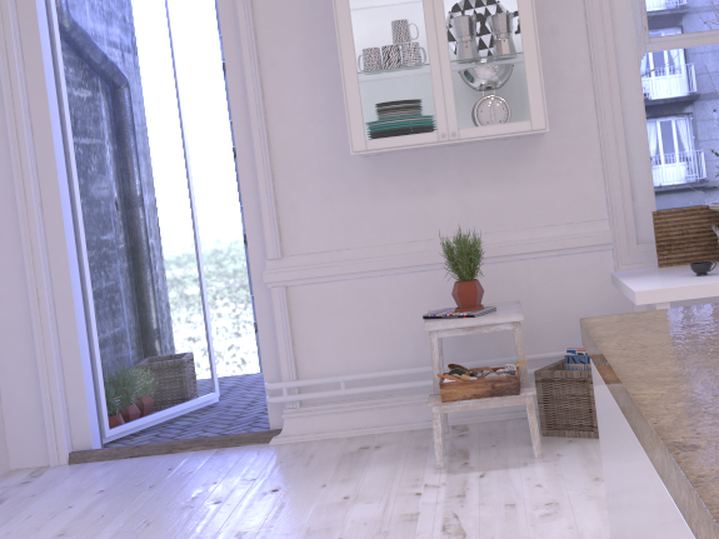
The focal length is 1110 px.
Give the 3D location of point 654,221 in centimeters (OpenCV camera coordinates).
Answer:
(123, -20, 454)

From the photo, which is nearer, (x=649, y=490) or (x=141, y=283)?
(x=649, y=490)

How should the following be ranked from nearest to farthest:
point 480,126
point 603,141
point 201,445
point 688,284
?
1. point 688,284
2. point 480,126
3. point 603,141
4. point 201,445

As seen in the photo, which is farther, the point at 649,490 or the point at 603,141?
the point at 603,141

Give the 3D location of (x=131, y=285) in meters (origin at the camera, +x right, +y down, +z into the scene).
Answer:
(-1.14, 0.08, 5.68)

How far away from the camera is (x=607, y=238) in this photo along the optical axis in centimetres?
485

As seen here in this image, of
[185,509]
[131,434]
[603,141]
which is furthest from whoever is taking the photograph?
[131,434]

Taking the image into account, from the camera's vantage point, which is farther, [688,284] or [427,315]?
[427,315]

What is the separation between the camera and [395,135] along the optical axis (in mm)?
4542

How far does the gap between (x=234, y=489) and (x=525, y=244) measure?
1632 millimetres

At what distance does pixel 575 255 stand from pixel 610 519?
10.8 ft

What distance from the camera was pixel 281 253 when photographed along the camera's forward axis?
16.5 ft

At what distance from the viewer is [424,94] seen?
4.51m

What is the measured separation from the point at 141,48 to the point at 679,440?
17.1 ft

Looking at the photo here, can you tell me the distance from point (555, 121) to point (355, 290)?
1172 mm

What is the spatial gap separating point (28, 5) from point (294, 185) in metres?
1.48

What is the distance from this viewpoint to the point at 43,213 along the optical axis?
17.0 ft

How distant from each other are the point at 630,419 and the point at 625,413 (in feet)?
0.15

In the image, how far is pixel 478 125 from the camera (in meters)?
4.50

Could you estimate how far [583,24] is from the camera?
4801 mm

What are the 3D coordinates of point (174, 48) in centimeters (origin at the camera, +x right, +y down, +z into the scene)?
(-100, -120, 602)

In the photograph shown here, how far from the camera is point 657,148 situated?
317 inches

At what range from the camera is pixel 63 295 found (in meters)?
5.22
